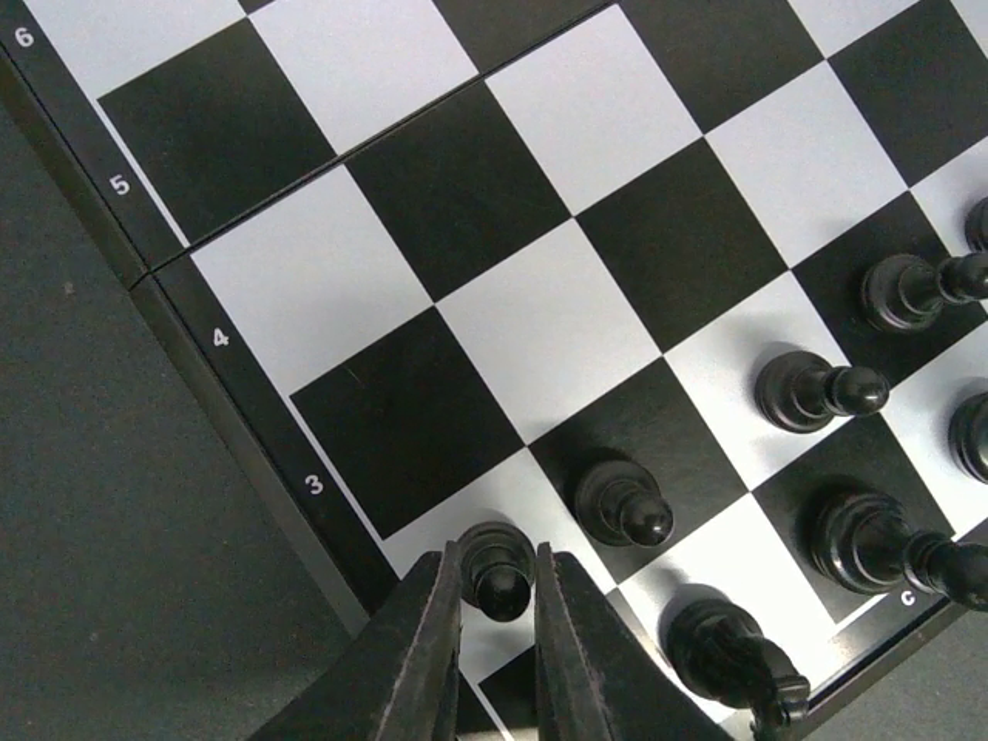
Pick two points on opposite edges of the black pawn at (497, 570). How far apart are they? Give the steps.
Real span ≈ 1.7 cm
Edges: (497, 522), (497, 621)
Span in the image = 621 - 522 = 99 px
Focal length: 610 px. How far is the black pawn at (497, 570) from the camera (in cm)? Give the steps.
Depth = focal length * real span / span in the image = 610 * 1.7 / 99 = 10.5 cm
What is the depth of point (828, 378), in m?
0.102
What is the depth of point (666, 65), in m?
0.119
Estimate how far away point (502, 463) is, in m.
0.112
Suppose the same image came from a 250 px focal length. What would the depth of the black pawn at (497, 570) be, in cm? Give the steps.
Depth = focal length * real span / span in the image = 250 * 1.7 / 99 = 4.3 cm
